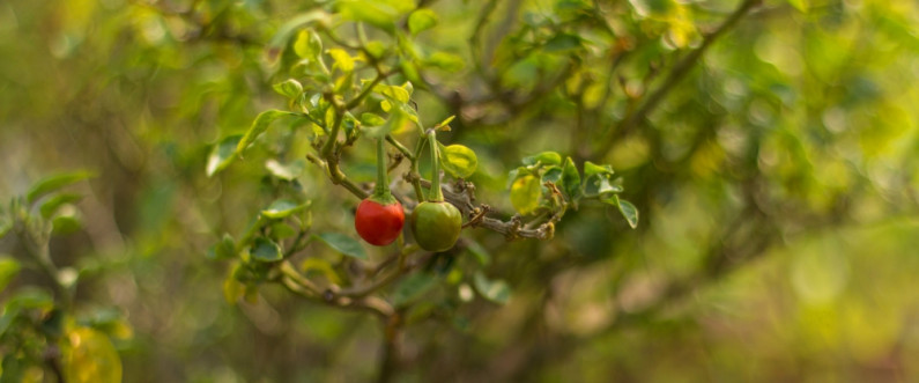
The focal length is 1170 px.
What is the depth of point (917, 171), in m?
0.526
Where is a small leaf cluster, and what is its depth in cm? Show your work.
Position in the image: (564, 186)
Edge pixels: (508, 179), (634, 205)
Apparent size = sqrt((634 - 508)^2 + (205 - 179)^2) = 129 px
Real size: about 3.8 cm
Depth = focal length * real size / apparent size = 1170 * 3.8 / 129 = 34.5 cm
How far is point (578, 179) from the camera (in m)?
0.343
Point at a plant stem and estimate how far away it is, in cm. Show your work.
Position in the image: (435, 169)
Edge pixels: (432, 130), (437, 201)
Apparent size = sqrt((437 - 432)^2 + (201 - 130)^2) = 71 px
Real size: about 2.0 cm
Depth = focal length * real size / apparent size = 1170 * 2.0 / 71 = 33.0 cm
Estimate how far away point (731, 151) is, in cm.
49.8
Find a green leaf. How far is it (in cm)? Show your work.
Position in the image: (56, 184)
Edge pixels: (26, 196), (88, 171)
Apparent size = sqrt((88 - 26)^2 + (196 - 171)^2) = 67 px
Real size: about 2.3 cm
Depth = focal length * real size / apparent size = 1170 * 2.3 / 67 = 40.2 cm
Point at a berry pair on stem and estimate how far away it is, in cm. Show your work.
Position in the image: (422, 220)
Edge pixels: (361, 201), (461, 221)
Apparent size = sqrt((461 - 361)^2 + (221 - 201)^2) = 102 px
Real size: about 2.8 cm
Depth = focal length * real size / apparent size = 1170 * 2.8 / 102 = 32.1 cm
